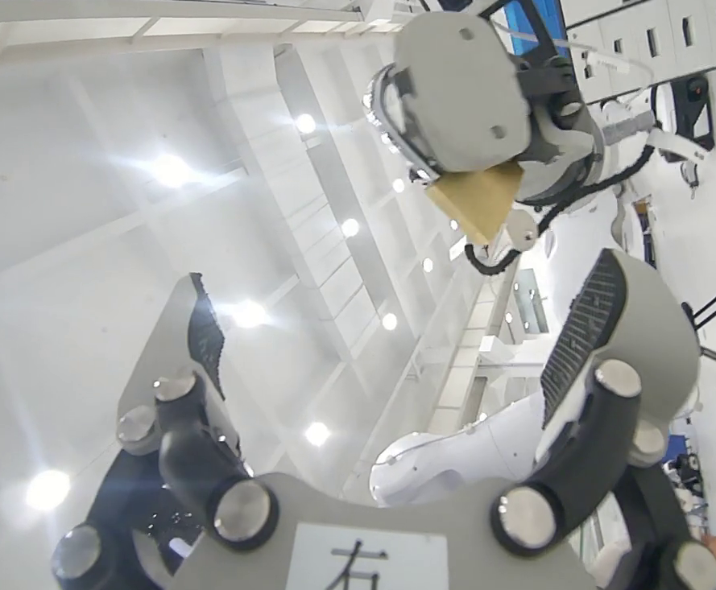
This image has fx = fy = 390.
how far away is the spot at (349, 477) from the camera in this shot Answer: Roughly 15 feet
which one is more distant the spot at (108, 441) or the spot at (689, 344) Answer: The spot at (108, 441)
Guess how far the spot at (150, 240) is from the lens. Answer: Roughly 10 feet
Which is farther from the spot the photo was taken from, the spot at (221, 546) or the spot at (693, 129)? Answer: The spot at (693, 129)
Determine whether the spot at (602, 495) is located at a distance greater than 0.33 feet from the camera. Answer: No
